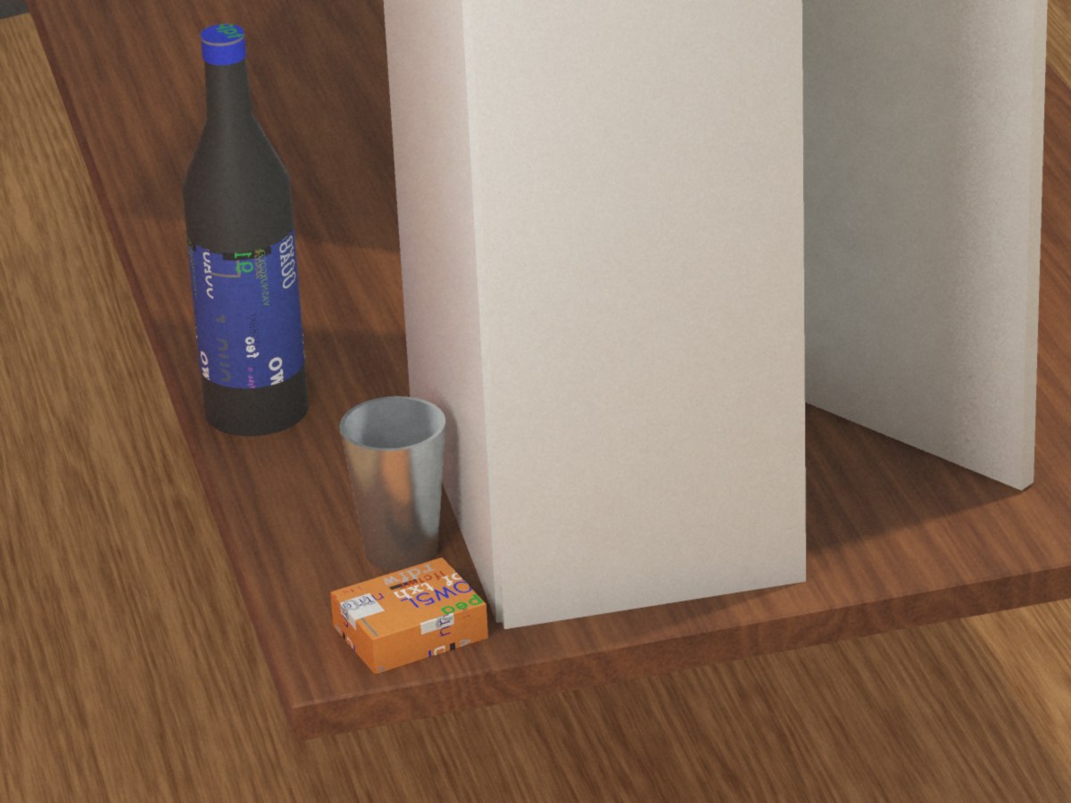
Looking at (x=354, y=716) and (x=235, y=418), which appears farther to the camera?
(x=235, y=418)

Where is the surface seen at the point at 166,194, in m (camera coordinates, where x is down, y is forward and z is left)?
(-0.167, 3.113, 0.297)

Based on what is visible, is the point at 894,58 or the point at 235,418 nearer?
the point at 894,58

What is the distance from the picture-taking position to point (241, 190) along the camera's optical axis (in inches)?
105.74

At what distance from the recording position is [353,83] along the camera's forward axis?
3275 millimetres

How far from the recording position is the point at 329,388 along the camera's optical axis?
2835 millimetres

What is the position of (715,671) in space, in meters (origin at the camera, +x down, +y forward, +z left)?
(0.254, 3.645, -0.169)

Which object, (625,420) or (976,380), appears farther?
(976,380)

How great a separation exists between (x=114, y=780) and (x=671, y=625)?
1.111 metres

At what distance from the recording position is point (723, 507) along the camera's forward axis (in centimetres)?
254.5

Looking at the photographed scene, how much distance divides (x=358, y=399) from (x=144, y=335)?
1459mm

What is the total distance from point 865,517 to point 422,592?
0.323 metres

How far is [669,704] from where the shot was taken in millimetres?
3602

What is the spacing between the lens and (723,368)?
2.491 metres

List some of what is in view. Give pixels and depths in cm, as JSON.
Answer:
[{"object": "cup", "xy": [396, 477], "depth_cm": 257.3}, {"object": "box", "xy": [409, 615], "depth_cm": 252.2}]

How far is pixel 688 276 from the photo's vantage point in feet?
8.043

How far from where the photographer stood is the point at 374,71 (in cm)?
329.3

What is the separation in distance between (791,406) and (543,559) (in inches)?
7.50
